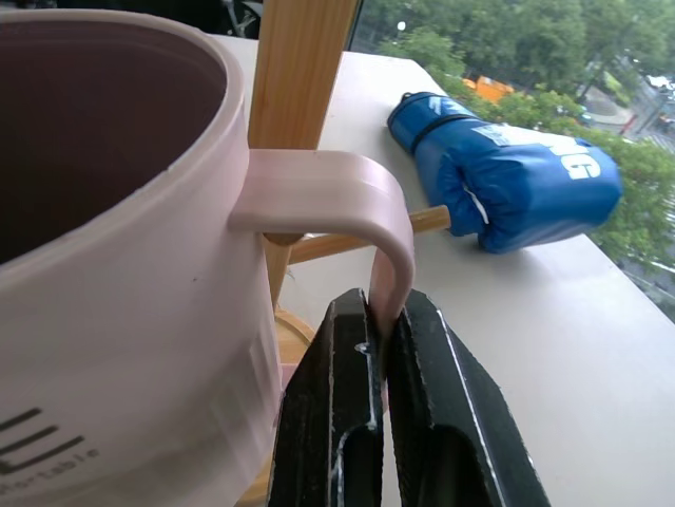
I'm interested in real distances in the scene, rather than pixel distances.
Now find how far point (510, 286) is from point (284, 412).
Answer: The real-world distance between point (284, 412) and point (510, 286) is approximately 13.0 in.
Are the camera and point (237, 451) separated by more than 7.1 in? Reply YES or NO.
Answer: NO
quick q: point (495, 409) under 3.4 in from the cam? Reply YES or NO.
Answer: YES
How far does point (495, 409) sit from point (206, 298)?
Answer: distance from point (206, 298) to point (495, 409) is roughly 1.9 in
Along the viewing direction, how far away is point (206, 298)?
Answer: The camera's distance to point (206, 298) comes out to 2.7 in.
